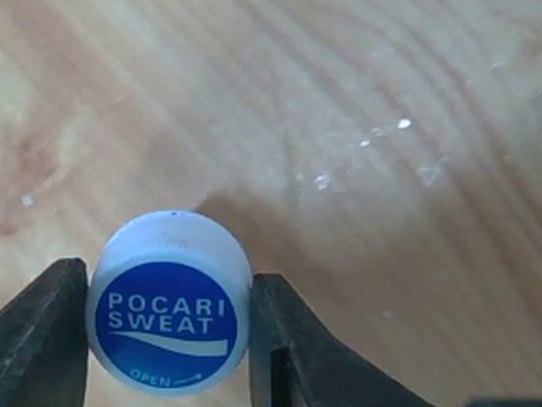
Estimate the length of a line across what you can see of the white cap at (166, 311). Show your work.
Physical span ≈ 3.2 cm
Endpoints: (162, 394), (173, 212)
Apparent span = √((173 − 162)² + (394 − 212)²) = 182 px
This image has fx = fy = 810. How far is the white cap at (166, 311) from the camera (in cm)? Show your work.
Depth = focal length × physical span ÷ apparent span = 810 × 3.2 ÷ 182 = 14.2 cm
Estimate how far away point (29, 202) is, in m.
0.18
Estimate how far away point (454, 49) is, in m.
0.14
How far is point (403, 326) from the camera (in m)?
0.14
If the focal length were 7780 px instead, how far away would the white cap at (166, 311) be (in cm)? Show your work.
Depth = focal length × physical span ÷ apparent span = 7780 × 3.2 ÷ 182 = 136.8 cm
